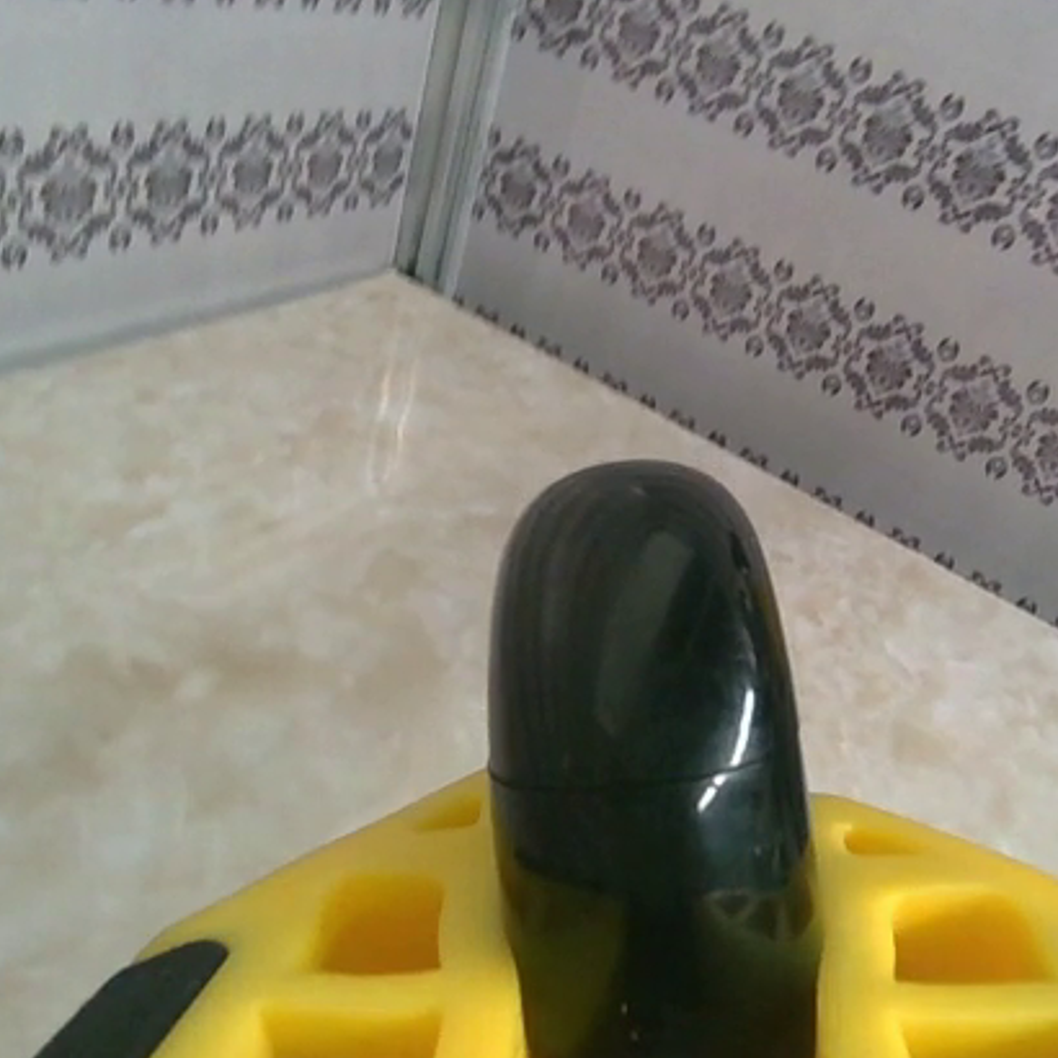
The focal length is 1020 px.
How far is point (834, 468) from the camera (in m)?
0.697
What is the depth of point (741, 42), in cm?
63.0
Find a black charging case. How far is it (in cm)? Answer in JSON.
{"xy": [643, 747], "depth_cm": 6.0}
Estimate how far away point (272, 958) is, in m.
0.062
